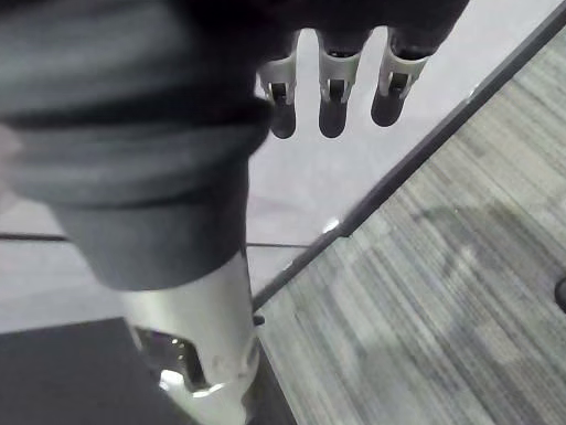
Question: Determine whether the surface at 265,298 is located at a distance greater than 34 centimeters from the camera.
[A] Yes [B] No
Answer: A

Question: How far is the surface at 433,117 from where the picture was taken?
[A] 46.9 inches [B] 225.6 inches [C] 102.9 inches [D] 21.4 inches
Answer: D

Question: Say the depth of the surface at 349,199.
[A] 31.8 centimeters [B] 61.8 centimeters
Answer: B

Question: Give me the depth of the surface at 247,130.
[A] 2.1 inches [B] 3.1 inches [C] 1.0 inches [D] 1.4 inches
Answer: A

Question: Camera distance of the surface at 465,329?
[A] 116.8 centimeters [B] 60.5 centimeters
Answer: B

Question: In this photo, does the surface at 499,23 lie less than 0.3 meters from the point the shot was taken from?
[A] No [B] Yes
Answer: A

